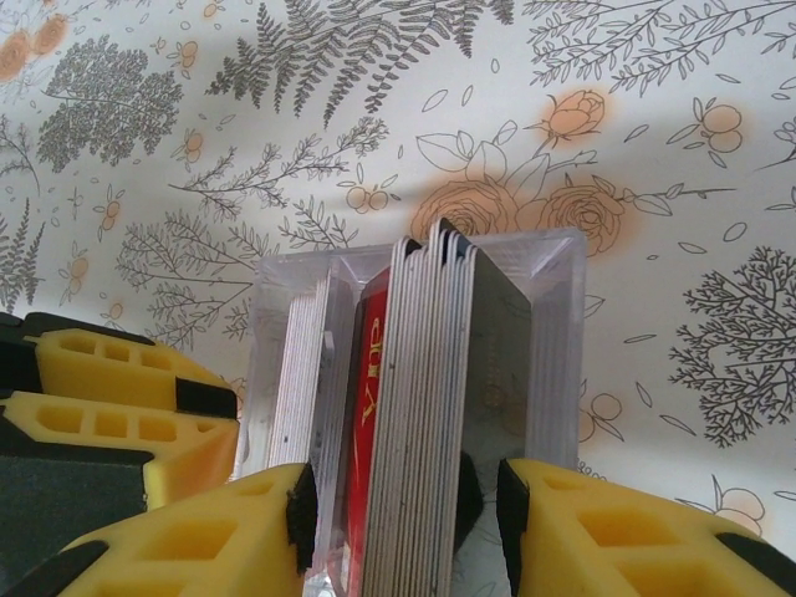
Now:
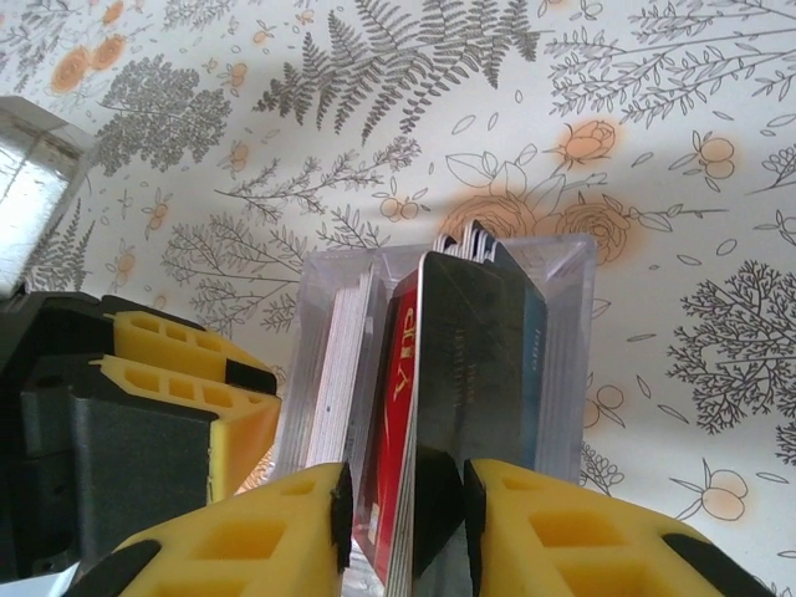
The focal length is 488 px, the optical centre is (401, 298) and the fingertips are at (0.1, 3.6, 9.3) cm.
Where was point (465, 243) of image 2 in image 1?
[432, 247]
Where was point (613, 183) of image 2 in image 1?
[604, 161]
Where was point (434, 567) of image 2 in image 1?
out of view
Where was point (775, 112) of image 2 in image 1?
[788, 72]
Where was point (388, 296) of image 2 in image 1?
[355, 300]
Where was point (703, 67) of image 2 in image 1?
[704, 23]
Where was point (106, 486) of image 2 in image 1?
[17, 553]
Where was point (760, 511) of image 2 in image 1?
[781, 536]
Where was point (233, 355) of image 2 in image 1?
[185, 372]
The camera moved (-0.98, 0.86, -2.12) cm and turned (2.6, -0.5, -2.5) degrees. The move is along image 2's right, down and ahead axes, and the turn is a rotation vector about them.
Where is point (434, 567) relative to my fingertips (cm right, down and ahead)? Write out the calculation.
Match in image 1: out of view, so can't triangulate
Estimated depth ≈ 9.2 cm
Right of the camera = (x − centre x) × depth ÷ focal length = (434 − 401) × 9.2 ÷ 488 = 0.6 cm
Down from the camera = (y − centre y) × depth ÷ focal length = (567 − 298) × 9.2 ÷ 488 = 5.1 cm
From the fingertips = (right, down, depth) − fingertips = (0.6, 5.1, 9.2) − (0.1, 3.6, 9.3) = (0.5, 1.5, -0.1) cm
Would the fingertips close on that exact spot? maybe
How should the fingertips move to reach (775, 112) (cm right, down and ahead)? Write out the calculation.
Match in image 1: (788, 72)
Lens distortion: small
Corrected for the turn = (788, 72) rotated by (-2.6, 0.5, 2.5) degrees = (796, 114)
Shift in x = 796 − 775 = 21 px
Pixels from centre = 796 − 401 = 395 px
Depth = (focal length × move right − pixels from centre × move ahead) ÷ shift = (488 × (-0.98) − 395 × (-2.12)) ÷ 21 = (-478.24 − (-837.4)) ÷ 21 = 359.16 ÷ 21 = 17.1 cm
Right of the camera ≈ 13.3 cm
Down from the camera ≈ -6.6 cm
From the fingertips = (right, down, depth) − fingertips = (13.3, -6.6, 17.1) − (0.1, 3.6, 9.3) = (13.2, -10.2, 7.8) cm
Would the fingertips close on that exact spot? no
